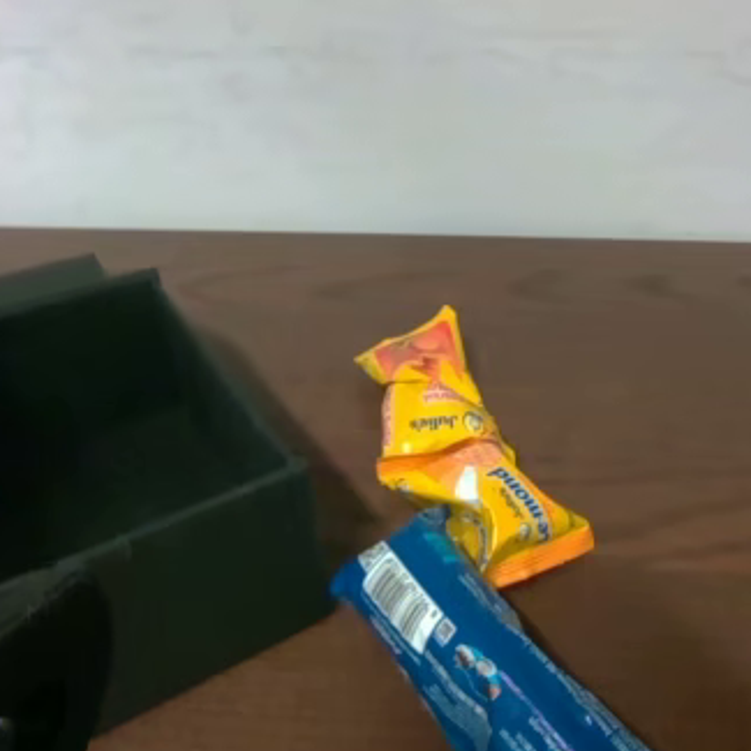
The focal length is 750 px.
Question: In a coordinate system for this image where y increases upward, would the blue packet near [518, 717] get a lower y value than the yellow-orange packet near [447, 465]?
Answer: yes

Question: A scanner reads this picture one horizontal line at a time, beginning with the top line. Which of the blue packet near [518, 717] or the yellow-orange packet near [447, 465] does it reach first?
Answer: the yellow-orange packet

